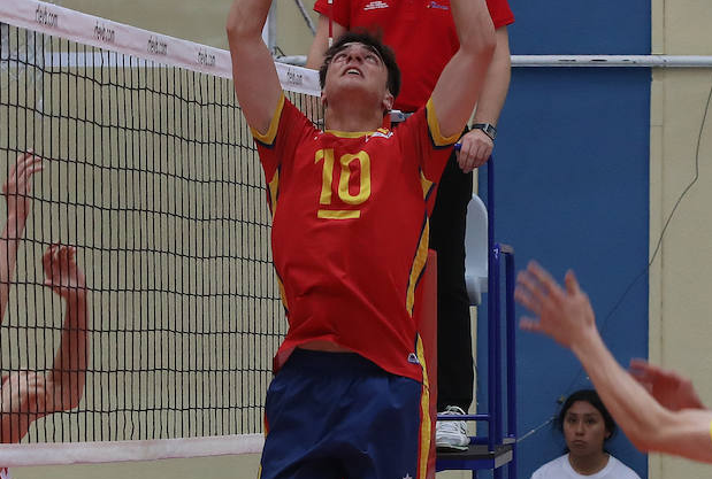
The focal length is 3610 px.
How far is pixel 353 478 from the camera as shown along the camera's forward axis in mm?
10471

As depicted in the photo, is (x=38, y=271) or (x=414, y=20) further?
(x=38, y=271)

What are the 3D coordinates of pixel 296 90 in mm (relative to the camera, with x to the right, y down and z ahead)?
(-233, -581, 14056)

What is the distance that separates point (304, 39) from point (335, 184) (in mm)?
9802

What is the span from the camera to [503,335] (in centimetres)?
1876

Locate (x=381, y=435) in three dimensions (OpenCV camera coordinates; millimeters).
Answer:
(73, 563, 10329)

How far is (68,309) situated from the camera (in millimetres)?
11517

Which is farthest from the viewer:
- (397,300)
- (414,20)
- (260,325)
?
(260,325)

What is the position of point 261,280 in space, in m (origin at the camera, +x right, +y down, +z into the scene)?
(-0.49, 0.22, 18.90)

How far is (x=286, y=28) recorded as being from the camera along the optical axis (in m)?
20.3

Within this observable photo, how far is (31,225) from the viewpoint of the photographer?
1938 centimetres

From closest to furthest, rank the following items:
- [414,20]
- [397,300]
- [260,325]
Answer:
[397,300], [414,20], [260,325]

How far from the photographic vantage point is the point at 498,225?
20.6 meters

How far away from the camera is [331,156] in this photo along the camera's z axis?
1071 cm

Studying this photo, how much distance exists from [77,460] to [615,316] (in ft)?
30.6

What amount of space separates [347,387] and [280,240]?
576 millimetres

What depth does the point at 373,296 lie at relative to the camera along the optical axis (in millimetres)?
10435

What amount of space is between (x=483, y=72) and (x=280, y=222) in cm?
76

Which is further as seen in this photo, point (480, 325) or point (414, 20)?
point (480, 325)

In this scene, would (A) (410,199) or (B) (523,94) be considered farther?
(B) (523,94)

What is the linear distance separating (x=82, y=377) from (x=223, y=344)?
5.55 metres

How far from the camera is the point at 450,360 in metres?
13.6

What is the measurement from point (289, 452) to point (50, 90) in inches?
407
